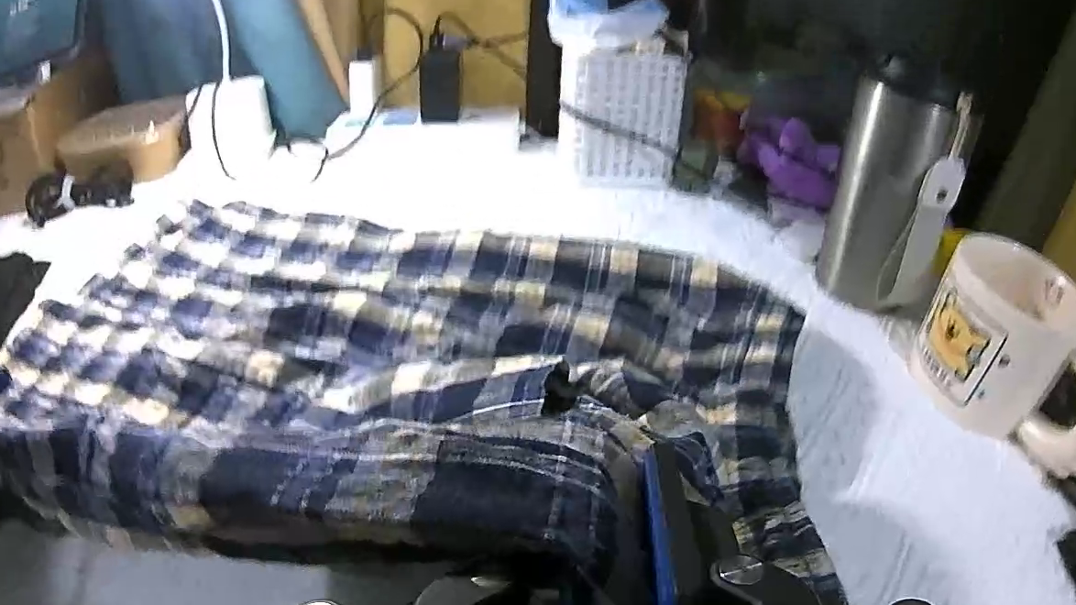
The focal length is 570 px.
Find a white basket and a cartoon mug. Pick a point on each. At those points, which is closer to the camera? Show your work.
White basket: pixel (635, 91), depth ≈ 41.5 cm
Cartoon mug: pixel (1007, 323), depth ≈ 23.7 cm
Comparison: 23.7 < 41.5
Answer: cartoon mug
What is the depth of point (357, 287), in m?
0.307
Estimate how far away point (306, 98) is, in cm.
47.0
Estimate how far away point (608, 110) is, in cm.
42.2
